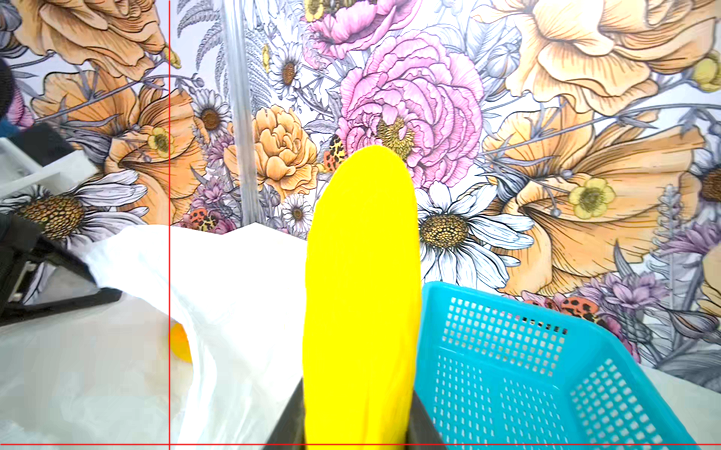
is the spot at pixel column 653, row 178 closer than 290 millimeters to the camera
no

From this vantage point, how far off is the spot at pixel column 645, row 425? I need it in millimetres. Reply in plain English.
Somewhere near 260 millimeters.

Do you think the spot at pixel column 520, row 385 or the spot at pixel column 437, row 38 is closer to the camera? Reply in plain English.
Going with the spot at pixel column 520, row 385.

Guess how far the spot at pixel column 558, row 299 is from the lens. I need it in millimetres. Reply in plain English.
503 millimeters, roughly.

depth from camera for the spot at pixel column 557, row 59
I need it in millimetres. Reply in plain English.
403 millimeters from the camera.

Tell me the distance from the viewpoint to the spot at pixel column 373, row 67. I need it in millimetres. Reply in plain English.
Looks like 547 millimeters.

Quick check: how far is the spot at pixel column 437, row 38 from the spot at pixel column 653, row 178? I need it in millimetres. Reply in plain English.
Around 412 millimeters.

